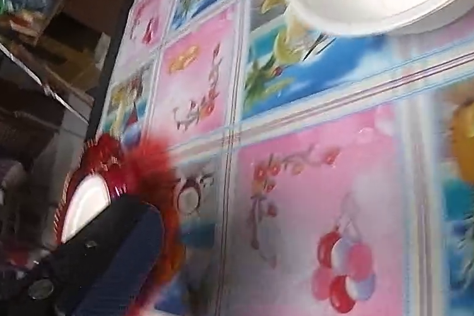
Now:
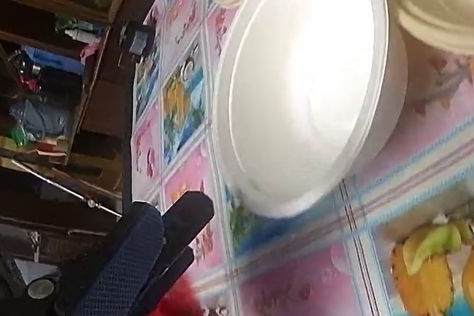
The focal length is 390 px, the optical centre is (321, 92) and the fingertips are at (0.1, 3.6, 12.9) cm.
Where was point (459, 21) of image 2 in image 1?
out of view
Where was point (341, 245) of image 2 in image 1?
[390, 106]
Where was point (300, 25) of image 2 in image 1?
out of view
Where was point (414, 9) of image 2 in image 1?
out of view
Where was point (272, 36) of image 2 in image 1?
out of view
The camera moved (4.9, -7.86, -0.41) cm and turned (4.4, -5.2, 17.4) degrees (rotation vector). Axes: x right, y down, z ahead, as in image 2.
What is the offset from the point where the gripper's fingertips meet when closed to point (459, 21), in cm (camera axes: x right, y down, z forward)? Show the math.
Match in image 1: out of view, so can't triangulate
Depth by eye ≈ 16.1 cm
Right of the camera ≈ 6.0 cm
Down from the camera ≈ -3.1 cm
From the fingertips = (right, down, depth) − fingertips = (6.0, -3.1, 16.1) − (0.1, 3.6, 12.9) = (5.9, -6.7, 3.2) cm
If I closed now, would that point be between the fingertips? no
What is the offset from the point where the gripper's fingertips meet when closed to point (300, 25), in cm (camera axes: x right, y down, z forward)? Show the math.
Match in image 1: out of view, so can't triangulate
Depth by eye ≈ 24.5 cm
Right of the camera = (x − centre x) × depth ÷ focal length = (300 − 321) × 24.5 ÷ 390 = -1.3 cm
Down from the camera = (y − centre y) × depth ÷ focal length = (25 − 92) × 24.5 ÷ 390 = -4.2 cm
From the fingertips = (right, down, depth) − fingertips = (-1.3, -4.2, 24.5) − (0.1, 3.6, 12.9) = (-1.4, -7.8, 11.6) cm
If I closed now, would that point be between the fingertips? no
